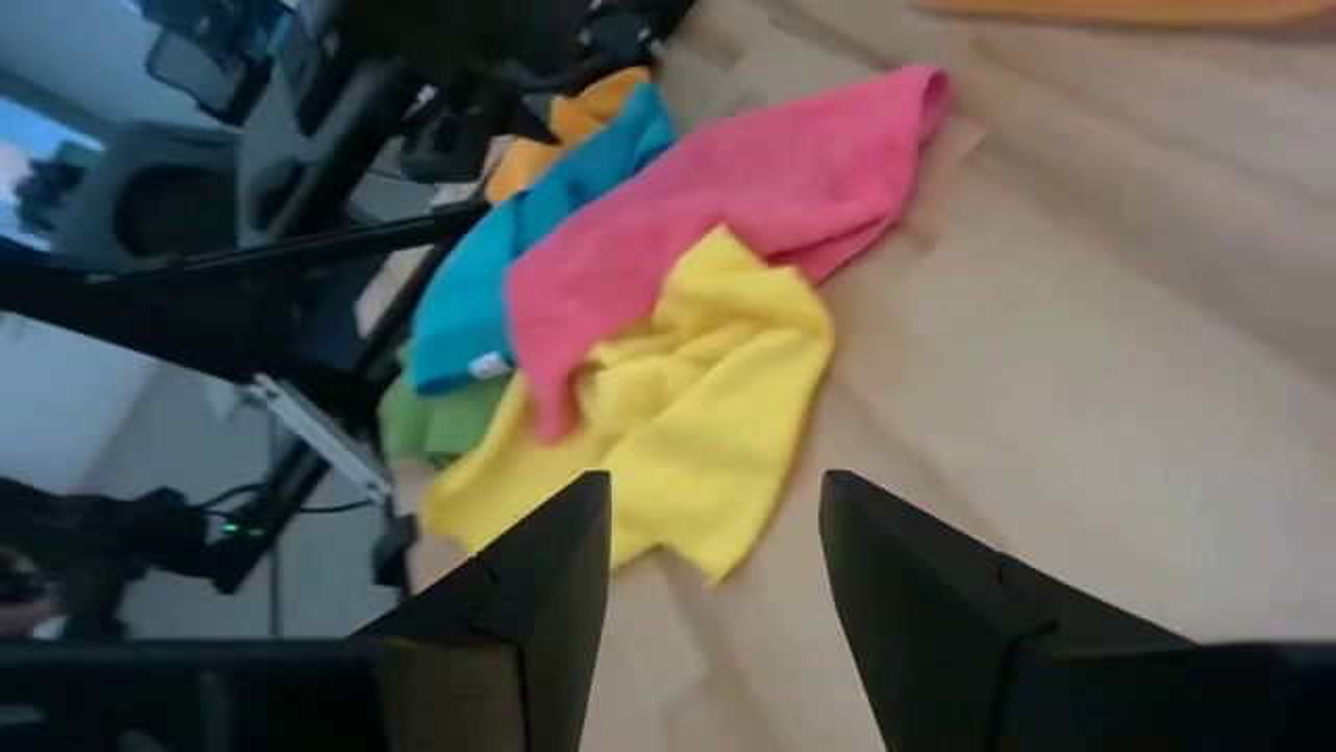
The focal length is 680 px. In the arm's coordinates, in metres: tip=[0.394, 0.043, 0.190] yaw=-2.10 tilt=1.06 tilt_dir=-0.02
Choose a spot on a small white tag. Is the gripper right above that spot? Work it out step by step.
Small white tag: at (489, 366)
Spot straight below the gripper: (1063, 635)
Offset right in the picture ≈ -0.294 m
Offset up in the picture ≈ 0.194 m
Picture right, in the arm's axes = (cos(yaw), sin(yaw)) = (cos(-2.10), sin(-2.10)) = (-0.505, -0.863)
Picture up, in the arm's axes = (-sin(yaw), cos(yaw)) = (0.863, -0.505)
Move = offset right × picture right + offset up × picture up = -0.294 × (-0.505, -0.863) + 0.194 × (0.863, -0.505) = (0.316, 0.156) m
Target = tip + move = (0.394, 0.043) + (0.316, 0.156) = (0.710, 0.199) m
Length of the move = √(0.316² + 0.156²) = 0.352 m
Lined up (within 0.02 m)? 0.352 ≥ 0.02, so no
